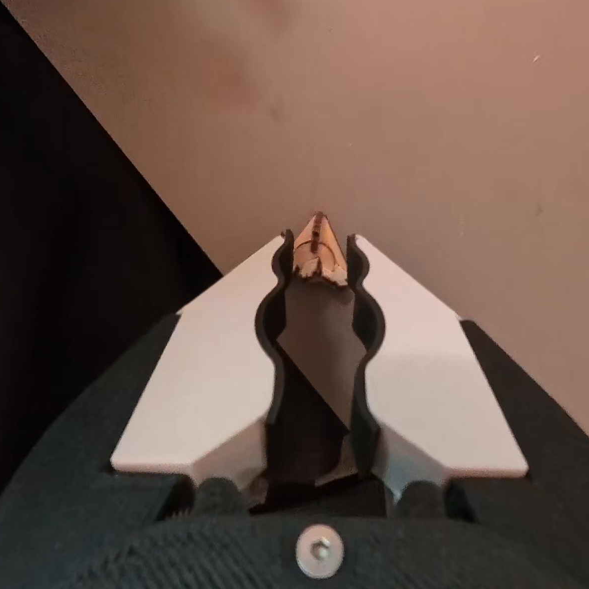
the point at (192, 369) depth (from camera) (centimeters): 8.3
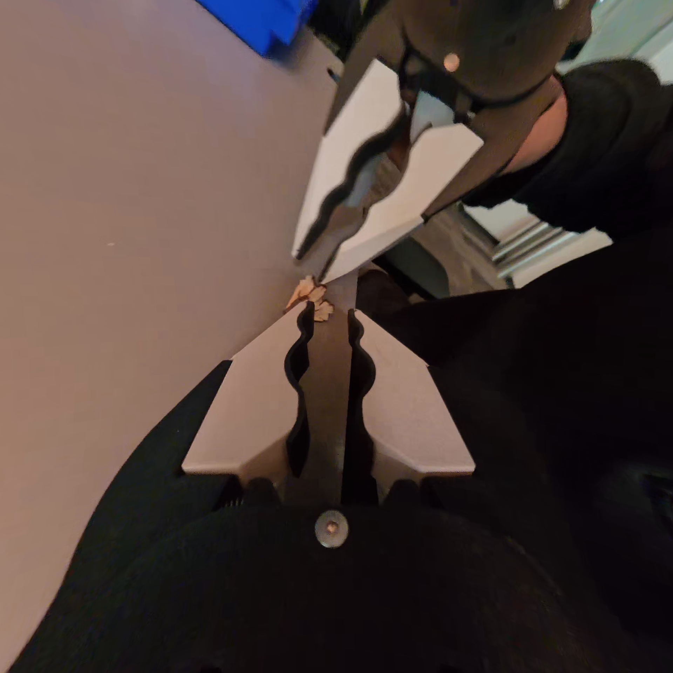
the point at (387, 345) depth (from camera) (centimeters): 10.4
